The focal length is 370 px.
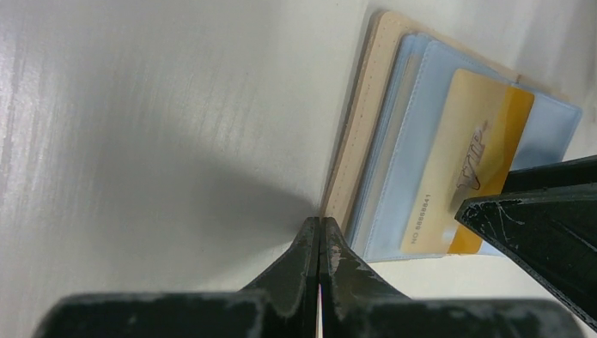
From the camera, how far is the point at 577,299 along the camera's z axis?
0.440 feet

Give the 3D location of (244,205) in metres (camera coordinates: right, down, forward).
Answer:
(-0.019, 0.013, 0.132)

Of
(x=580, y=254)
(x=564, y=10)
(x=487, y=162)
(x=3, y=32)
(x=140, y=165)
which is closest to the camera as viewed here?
(x=3, y=32)

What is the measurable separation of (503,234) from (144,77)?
0.149m

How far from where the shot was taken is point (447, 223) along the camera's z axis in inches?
6.87

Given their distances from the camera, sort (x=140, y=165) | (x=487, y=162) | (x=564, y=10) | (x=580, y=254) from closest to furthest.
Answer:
(x=140, y=165) → (x=580, y=254) → (x=487, y=162) → (x=564, y=10)

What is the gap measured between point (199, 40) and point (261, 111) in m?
0.029

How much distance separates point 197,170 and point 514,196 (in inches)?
4.93

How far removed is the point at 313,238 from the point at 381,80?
7.0 cm

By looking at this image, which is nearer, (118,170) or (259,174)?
(118,170)

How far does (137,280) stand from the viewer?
12.1 centimetres

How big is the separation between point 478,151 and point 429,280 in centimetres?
7.9

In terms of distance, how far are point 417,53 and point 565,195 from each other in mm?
79

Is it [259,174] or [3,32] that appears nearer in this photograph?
[3,32]

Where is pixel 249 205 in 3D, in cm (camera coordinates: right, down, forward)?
(-1.7, 1.3, 13.3)

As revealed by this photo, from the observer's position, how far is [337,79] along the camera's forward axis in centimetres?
13.6

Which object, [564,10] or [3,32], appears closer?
[3,32]

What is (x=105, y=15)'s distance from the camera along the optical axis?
9.8 cm

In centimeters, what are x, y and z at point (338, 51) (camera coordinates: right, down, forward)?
(1.5, -4.2, 13.3)

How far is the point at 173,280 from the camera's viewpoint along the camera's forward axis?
127 millimetres

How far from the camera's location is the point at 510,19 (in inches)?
6.86

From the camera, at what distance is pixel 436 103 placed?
153 mm

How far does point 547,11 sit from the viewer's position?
186 millimetres
